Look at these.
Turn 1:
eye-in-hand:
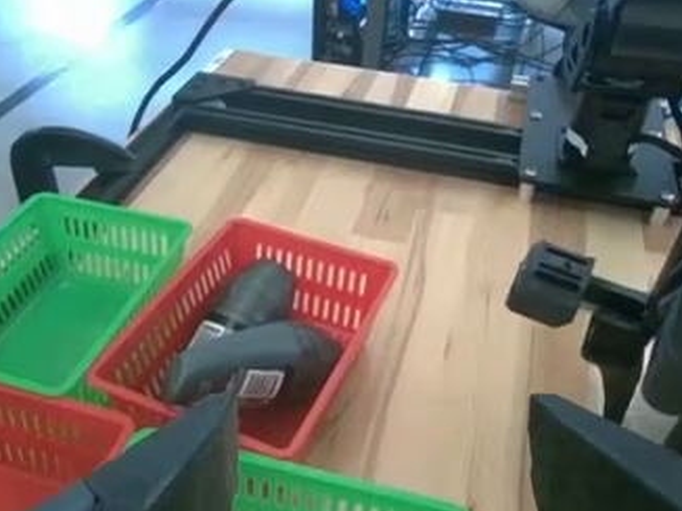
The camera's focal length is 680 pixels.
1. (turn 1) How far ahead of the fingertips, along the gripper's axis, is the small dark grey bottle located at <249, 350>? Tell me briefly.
Close to 0.209 metres.
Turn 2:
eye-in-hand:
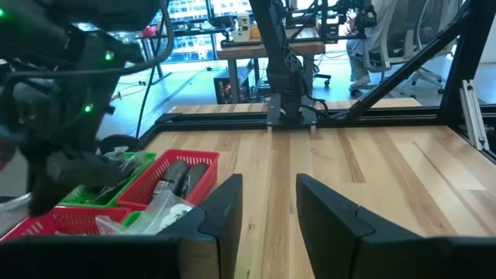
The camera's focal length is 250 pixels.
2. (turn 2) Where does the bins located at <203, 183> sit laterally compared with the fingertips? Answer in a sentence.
I'd say 0.085 metres to the left.
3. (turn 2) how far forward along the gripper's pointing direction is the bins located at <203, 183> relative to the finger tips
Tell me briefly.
Close to 0.258 metres.
